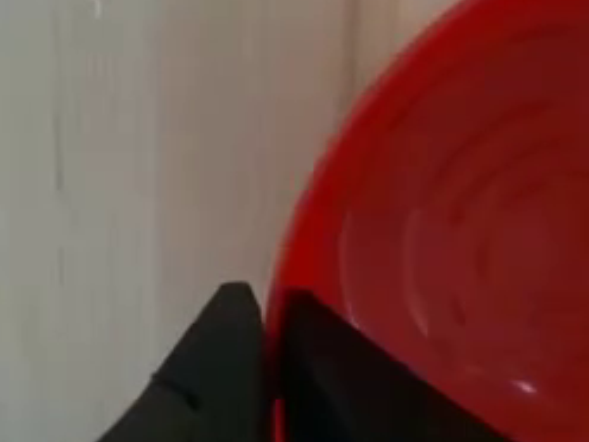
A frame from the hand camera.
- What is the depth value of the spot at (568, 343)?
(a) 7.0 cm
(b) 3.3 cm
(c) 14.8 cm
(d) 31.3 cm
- c
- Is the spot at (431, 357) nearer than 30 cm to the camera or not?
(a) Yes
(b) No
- a
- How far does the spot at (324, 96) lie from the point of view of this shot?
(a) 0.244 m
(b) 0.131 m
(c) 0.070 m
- b
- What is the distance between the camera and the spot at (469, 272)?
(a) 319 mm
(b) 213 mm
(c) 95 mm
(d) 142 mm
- d
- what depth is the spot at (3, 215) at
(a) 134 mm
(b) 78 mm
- a
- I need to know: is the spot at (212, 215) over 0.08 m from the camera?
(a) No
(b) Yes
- b
